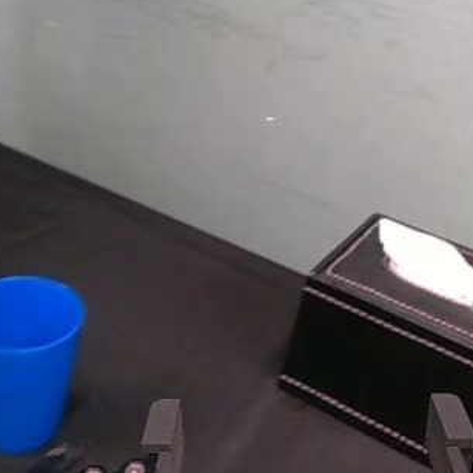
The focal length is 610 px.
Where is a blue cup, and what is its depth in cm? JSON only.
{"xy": [16, 325], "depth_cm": 34.8}
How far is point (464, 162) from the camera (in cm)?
71.1
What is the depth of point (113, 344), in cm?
42.8
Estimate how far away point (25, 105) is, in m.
1.040
